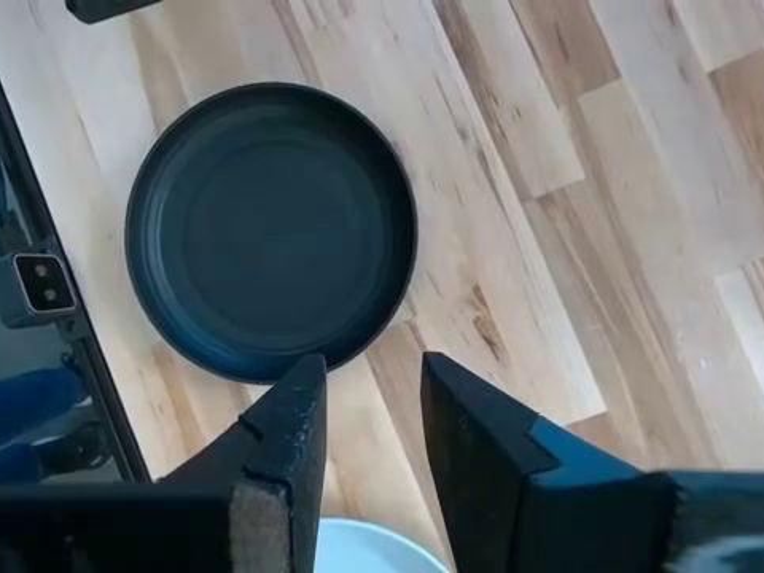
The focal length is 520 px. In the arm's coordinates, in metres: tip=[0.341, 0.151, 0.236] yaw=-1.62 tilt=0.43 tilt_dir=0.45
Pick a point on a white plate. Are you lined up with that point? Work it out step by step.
White plate: at (365, 548)
Going straight down, the gripper lands at: (420, 319)
Error right in the image ≈ -0.035 m
Error up in the image ≈ -0.153 m
Image right, in the arm's axes = (cos(yaw), sin(yaw)) = (cos(-1.62), sin(-1.62)) = (-0.049, -0.999)
Image up, in the arm's axes = (-sin(yaw), cos(yaw)) = (0.999, -0.049)
Move = error right × image right + error up × image up = -0.035 × (-0.049, -0.999) + (-0.153) × (0.999, -0.049) = (-0.151, 0.042) m
Goal = tip + move = (0.341, 0.151) + (-0.151, 0.042) = (0.190, 0.193) m
Length of the move = √((-0.151)² + 0.042²) = 0.157 m
Lined up (within 0.02 m)? 0.157 ≥ 0.02, so no
